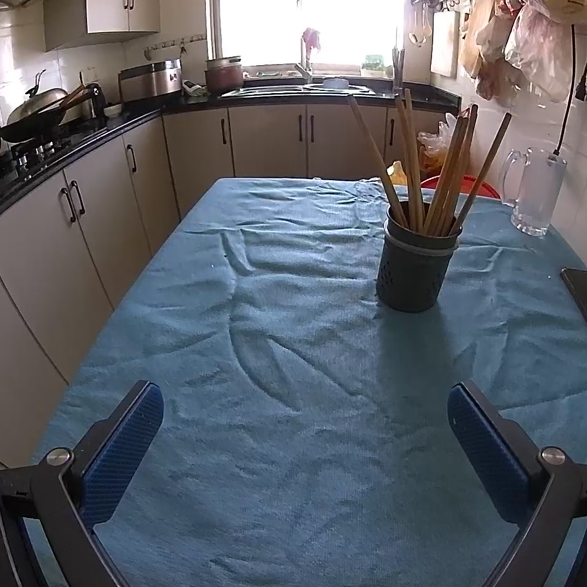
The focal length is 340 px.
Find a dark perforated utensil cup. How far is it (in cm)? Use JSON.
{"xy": [413, 265], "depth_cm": 33.0}
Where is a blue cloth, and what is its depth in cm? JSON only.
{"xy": [304, 481], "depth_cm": 22.3}
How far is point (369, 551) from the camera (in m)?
0.176
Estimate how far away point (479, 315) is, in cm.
36.4
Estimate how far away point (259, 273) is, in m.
0.422
